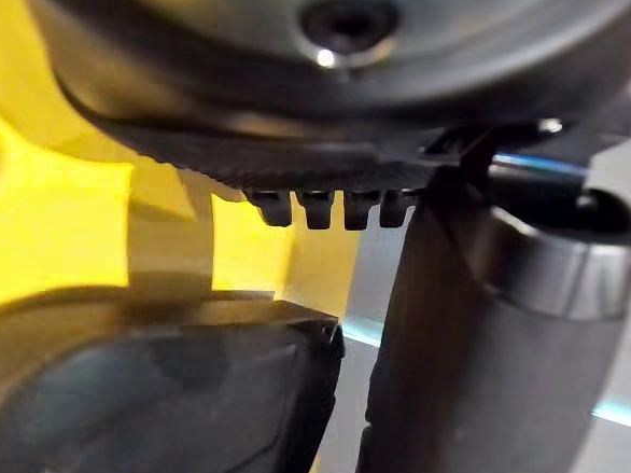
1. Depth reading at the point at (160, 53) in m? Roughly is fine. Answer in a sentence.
Its depth is about 0.04 metres.
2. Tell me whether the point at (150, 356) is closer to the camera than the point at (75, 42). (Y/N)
N.
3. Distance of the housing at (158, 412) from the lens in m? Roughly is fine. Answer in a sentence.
Its depth is about 0.10 metres.
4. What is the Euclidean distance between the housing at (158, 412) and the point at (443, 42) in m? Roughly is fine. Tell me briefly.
Somewhere around 0.12 metres.
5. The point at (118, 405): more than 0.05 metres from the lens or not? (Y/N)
Y.
